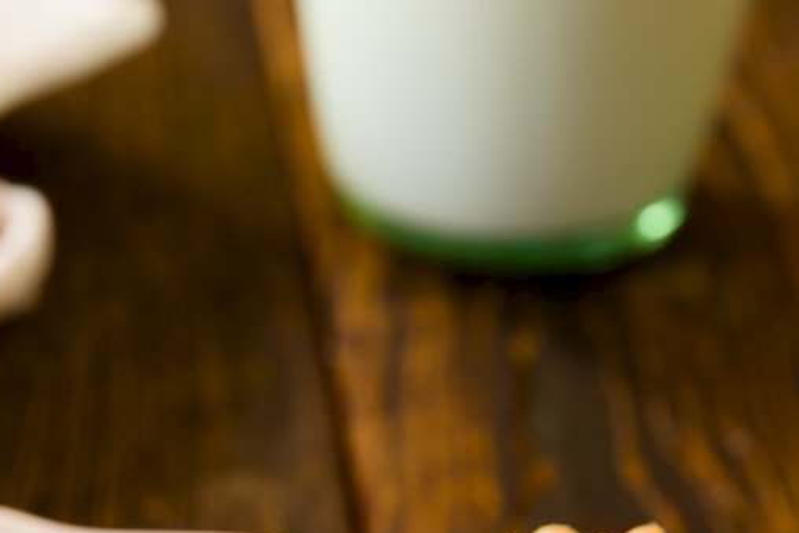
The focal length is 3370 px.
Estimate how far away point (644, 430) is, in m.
0.608
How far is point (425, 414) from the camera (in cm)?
61.2
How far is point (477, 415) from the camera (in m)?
0.611
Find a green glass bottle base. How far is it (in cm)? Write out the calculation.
Location: (532, 246)
Endpoints: (351, 217), (681, 225)
Apparent size = sqrt((681 - 351)**2 + (225 - 217)**2) = 330 px
Actual size ~ 6.3 cm
Distance = focal length * actual size / apparent size = 3370 * 6.3 / 330 = 64.3 cm
